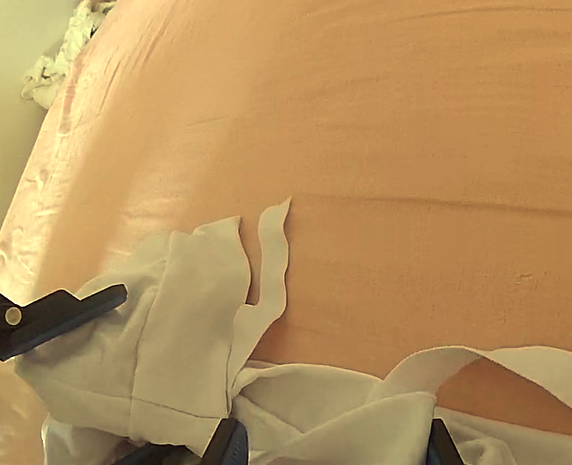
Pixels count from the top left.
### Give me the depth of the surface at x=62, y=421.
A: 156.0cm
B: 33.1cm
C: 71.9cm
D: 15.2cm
D

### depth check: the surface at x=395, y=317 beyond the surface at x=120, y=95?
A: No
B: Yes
A

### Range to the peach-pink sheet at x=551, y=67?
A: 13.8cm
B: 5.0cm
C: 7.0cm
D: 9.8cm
A

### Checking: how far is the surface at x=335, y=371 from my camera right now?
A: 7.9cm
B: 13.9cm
B

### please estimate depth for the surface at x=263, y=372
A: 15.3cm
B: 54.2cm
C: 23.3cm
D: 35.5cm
A

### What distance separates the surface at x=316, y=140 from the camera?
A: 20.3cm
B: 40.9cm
A

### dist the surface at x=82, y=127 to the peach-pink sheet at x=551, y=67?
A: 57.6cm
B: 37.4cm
A

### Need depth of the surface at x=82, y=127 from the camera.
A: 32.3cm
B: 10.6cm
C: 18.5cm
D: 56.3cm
D

